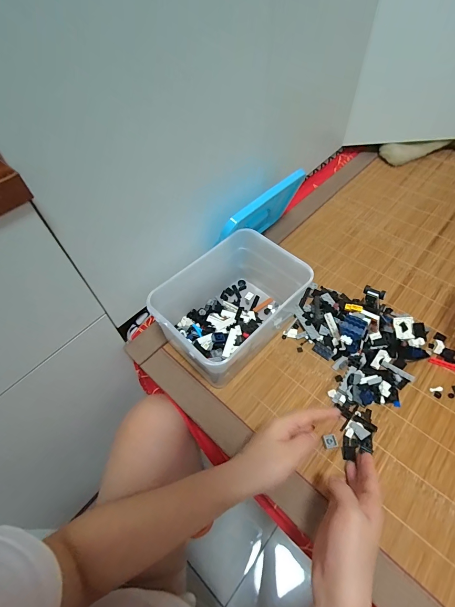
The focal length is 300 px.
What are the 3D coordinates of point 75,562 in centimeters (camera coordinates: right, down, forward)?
(-15.6, 26.6, 30.7)

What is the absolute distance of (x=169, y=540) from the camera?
323 millimetres

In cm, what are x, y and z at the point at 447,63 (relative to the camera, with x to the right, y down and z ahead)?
(51.7, -56.2, 70.0)

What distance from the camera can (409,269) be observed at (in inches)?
23.09

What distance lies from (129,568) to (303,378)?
315mm

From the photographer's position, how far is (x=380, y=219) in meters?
0.682

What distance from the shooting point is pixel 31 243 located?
13.00 inches

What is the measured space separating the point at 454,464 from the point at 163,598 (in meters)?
0.424

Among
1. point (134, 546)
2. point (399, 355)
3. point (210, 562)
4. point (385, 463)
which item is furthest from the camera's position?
point (210, 562)

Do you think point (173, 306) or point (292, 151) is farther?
point (292, 151)

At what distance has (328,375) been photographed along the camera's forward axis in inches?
18.48

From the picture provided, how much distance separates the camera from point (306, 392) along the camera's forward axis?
45.4cm

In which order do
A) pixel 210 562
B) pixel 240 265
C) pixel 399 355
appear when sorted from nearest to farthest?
pixel 399 355
pixel 240 265
pixel 210 562

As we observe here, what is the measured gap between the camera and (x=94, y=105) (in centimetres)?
31.8

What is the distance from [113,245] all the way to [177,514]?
0.353 metres

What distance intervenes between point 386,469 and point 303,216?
51.8 cm

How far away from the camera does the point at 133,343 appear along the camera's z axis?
516 millimetres

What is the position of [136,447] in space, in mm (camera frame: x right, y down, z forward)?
(-130, 207, 429)

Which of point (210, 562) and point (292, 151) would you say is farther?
point (210, 562)

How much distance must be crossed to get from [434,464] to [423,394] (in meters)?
0.094

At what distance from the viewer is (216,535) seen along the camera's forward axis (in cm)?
72.3

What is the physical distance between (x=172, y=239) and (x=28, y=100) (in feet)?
0.975

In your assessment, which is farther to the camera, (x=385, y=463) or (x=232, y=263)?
(x=232, y=263)
